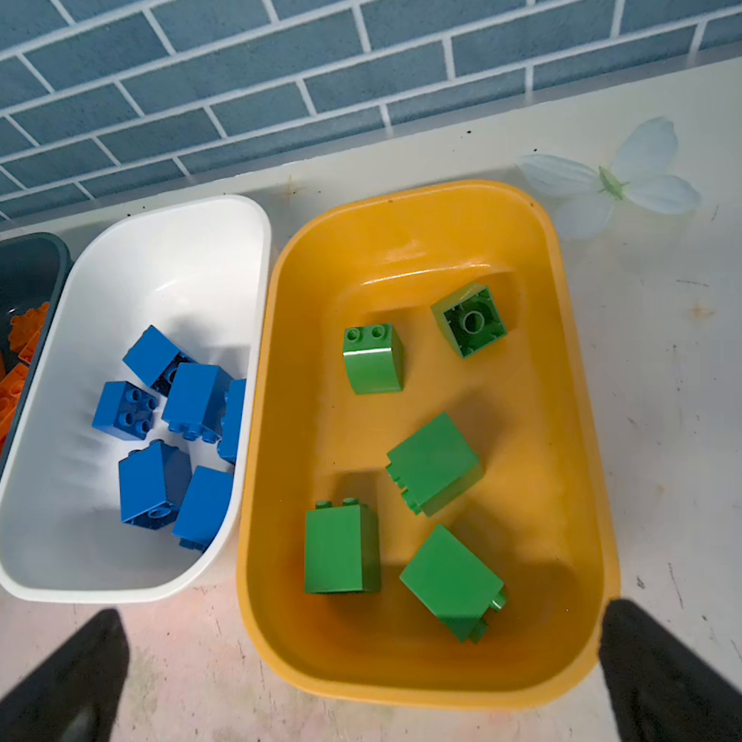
**If the robot visits the green lego at [448, 578] first and then the blue lego at [201, 516], which way does it travel between them, right or left?**
left

**Swiping the green lego at [448, 578] toward the gripper: left or right, from the camera's view?**
left

**Say the blue lego at [201, 516] is blown leftward. Does it drift toward the middle or the edge of the image?**
the edge

